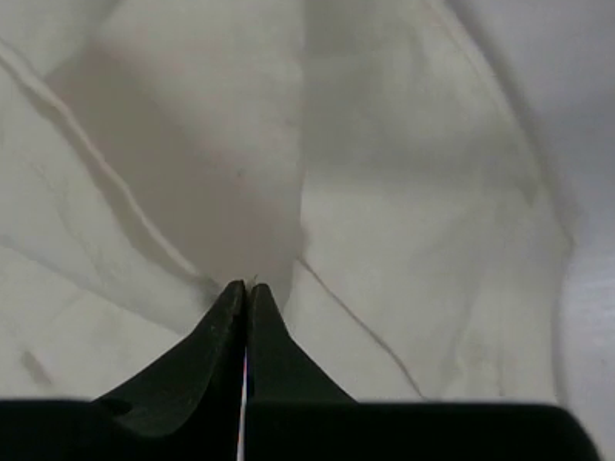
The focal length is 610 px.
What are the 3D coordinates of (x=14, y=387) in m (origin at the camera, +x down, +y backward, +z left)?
(0.093, -0.348, 0.173)

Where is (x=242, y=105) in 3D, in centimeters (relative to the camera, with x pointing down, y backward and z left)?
(-5.6, -26.9, 2.9)

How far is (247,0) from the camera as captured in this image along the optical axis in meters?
0.255

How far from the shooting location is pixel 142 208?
0.964ft

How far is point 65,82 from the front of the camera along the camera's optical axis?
11.14 inches

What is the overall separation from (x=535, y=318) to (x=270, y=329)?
192mm

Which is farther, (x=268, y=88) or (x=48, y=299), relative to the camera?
(x=48, y=299)

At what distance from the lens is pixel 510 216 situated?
0.260 metres

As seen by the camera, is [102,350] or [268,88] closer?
[268,88]

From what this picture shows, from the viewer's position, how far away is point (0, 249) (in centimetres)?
32.0

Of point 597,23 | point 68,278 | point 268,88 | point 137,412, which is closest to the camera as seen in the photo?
point 137,412

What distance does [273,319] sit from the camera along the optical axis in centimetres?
12.0

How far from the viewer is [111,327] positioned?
0.319 metres

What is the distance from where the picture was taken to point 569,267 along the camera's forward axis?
263 mm

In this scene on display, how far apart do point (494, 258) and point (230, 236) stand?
0.120m

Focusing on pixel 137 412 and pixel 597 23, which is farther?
pixel 597 23

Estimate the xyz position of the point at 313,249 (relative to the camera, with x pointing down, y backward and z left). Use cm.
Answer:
(0.9, -28.2, -0.3)

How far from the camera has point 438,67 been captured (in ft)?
0.813

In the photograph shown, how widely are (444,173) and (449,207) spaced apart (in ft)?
0.049

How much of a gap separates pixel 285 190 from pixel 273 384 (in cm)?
19.3

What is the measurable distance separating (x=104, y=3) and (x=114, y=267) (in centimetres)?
12.9

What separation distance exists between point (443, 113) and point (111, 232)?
0.170 meters

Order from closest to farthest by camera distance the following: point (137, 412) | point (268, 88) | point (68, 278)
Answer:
1. point (137, 412)
2. point (268, 88)
3. point (68, 278)
